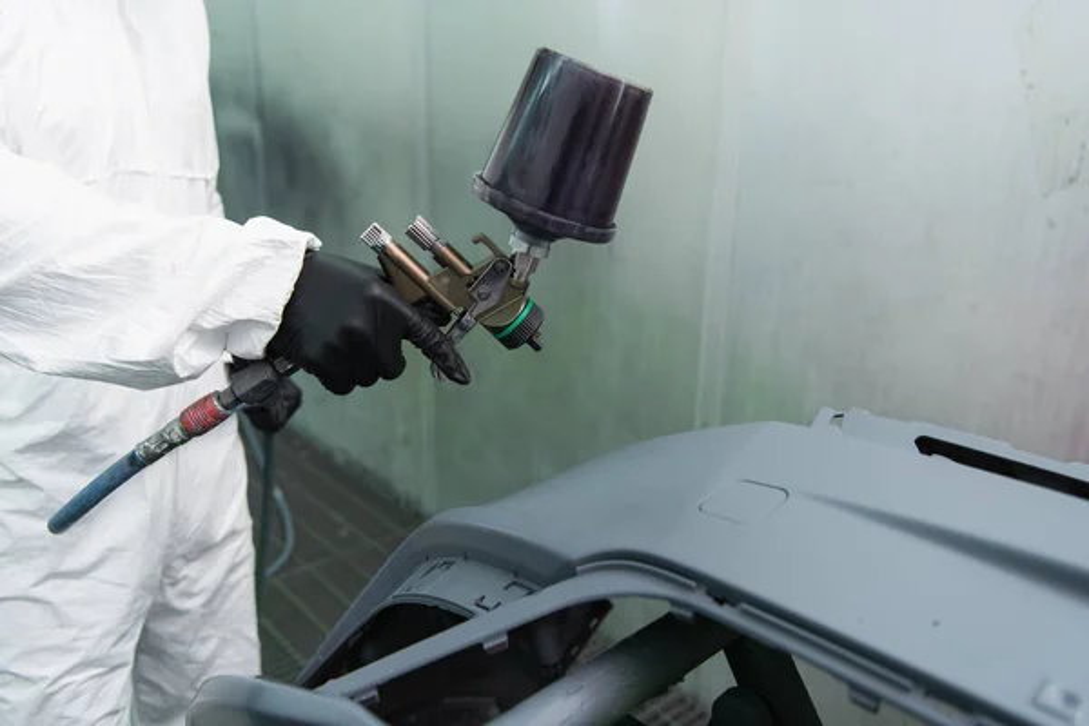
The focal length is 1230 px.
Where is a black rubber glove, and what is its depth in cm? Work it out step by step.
Position in the image: (354, 327)
Opposite edges: (287, 305), (467, 367)
Span in the image = sqrt((467 - 287)^2 + (367 - 305)^2) = 190 px
Real span ≈ 13.5 cm
Depth = focal length * real span / span in the image = 1230 * 13.5 / 190 = 87.4 cm
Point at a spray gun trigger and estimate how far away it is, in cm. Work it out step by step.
Position in the image: (480, 304)
Opposite edges: (432, 376), (507, 260)
Span in the image = sqrt((507 - 432)^2 + (376 - 260)^2) = 138 px
Real span ≈ 10.0 cm
Depth = focal length * real span / span in the image = 1230 * 10.0 / 138 = 89.1 cm
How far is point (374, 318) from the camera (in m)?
0.87
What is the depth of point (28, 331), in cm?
88.9
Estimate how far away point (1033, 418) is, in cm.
109.7
